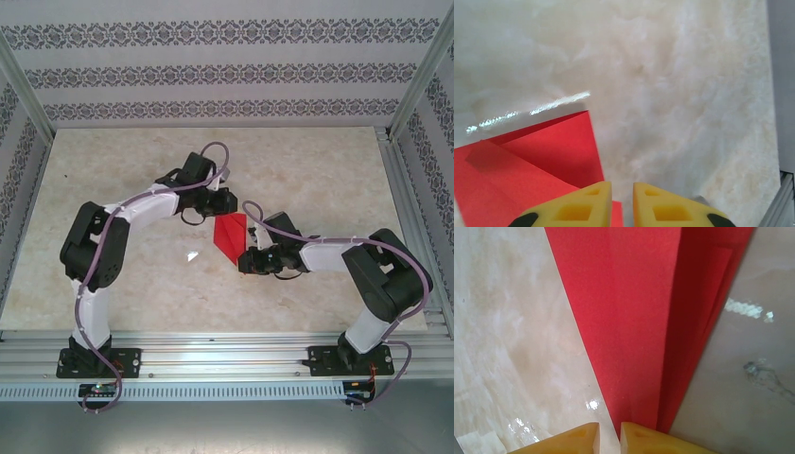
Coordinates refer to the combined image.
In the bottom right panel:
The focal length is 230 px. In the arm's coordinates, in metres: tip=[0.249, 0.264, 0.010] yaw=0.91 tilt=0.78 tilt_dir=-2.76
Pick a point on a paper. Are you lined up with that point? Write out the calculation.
Paper: at (639, 293)
Spot straight below the gripper: (617, 430)
Error right in the image ≈ 0.013 m
Error up in the image ≈ 0.055 m
Image right, in the arm's axes = (cos(yaw), sin(yaw)) = (cos(0.91), sin(0.91)) = (0.614, 0.790)
Image up, in the arm's axes = (-sin(yaw), cos(yaw)) = (-0.790, 0.614)
Move = error right * image right + error up * image up = 0.013 * (0.614, 0.790) + 0.055 * (-0.790, 0.614) = (-0.035, 0.044) m
New position = tip + move = (0.249, 0.264) + (-0.035, 0.044) = (0.214, 0.308) m
Length of the move = sqrt((-0.035)^2 + 0.044^2) = 0.056 m
Lined up (within 0.02 m)? 0.056 >= 0.02, so no
